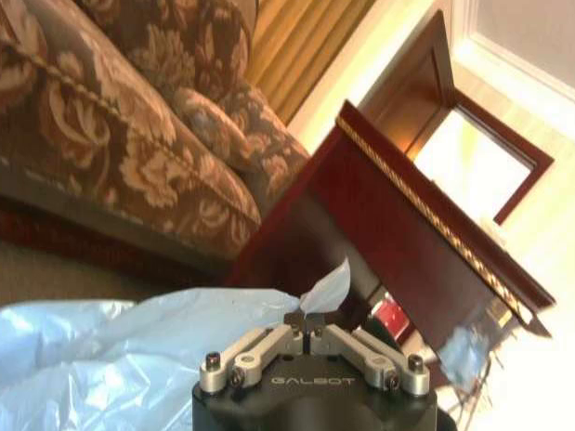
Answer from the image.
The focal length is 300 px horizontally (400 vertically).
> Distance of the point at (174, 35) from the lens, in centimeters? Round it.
128 centimeters.
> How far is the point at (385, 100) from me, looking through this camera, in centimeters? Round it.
246 centimeters.
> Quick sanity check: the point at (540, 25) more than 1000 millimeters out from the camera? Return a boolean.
True
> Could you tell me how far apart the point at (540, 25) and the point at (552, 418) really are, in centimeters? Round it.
220 centimeters.
